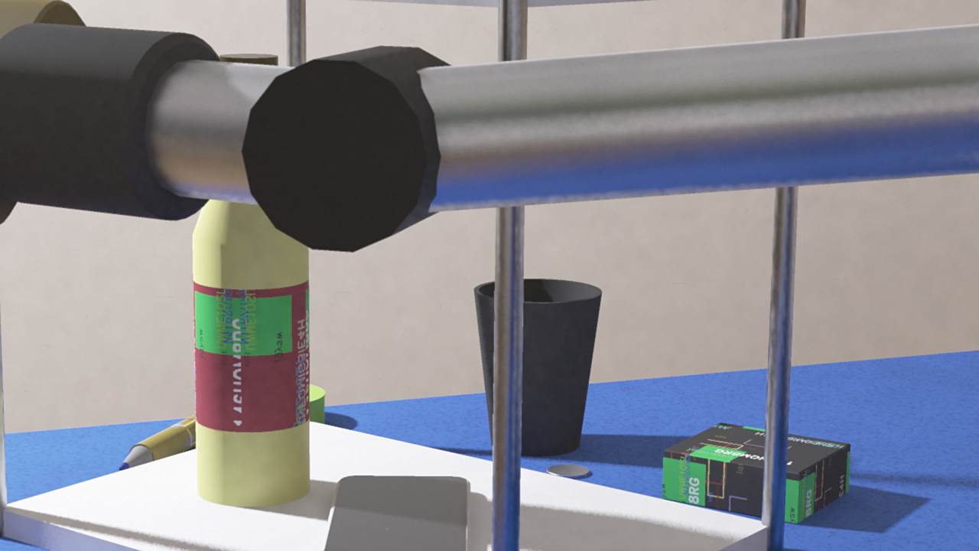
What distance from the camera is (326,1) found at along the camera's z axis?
3510 mm

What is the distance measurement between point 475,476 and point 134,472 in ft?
0.613

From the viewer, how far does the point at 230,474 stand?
3.308 ft

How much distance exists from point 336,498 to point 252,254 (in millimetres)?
132

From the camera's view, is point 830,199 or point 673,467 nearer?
point 673,467

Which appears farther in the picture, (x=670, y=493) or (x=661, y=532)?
(x=670, y=493)

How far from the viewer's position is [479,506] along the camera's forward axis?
101.7 centimetres

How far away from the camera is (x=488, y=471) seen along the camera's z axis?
1080mm

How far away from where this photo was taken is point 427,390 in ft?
12.074

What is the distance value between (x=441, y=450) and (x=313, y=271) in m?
2.445

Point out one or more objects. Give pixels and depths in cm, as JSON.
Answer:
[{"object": "bottle", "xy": [250, 353], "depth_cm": 99.5}, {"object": "coin", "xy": [568, 471], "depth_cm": 112.5}]

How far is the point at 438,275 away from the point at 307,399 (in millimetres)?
2620

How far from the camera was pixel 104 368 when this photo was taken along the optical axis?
3.556 metres

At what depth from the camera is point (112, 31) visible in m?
0.645

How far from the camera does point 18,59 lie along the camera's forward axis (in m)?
0.643

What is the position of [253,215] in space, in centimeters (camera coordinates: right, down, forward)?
(-12.0, -3.0, 98.8)

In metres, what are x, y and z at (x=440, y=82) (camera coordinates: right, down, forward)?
(-0.015, -0.059, 0.593)

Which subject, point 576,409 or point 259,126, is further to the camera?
point 576,409
